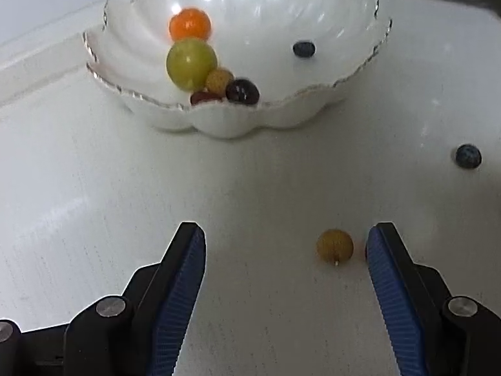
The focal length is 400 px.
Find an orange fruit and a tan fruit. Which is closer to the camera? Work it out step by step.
Orange fruit: at (189, 26), depth: about 41.0 cm
Tan fruit: at (334, 245), depth: about 23.8 cm
Depths: 23.8 < 41.0
Closer to the camera: tan fruit
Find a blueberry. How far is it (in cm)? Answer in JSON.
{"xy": [469, 155], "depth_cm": 29.6}
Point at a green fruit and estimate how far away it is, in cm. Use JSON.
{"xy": [191, 64], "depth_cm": 34.4}
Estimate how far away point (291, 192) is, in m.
0.29
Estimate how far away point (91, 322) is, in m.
0.07
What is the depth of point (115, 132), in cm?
34.0
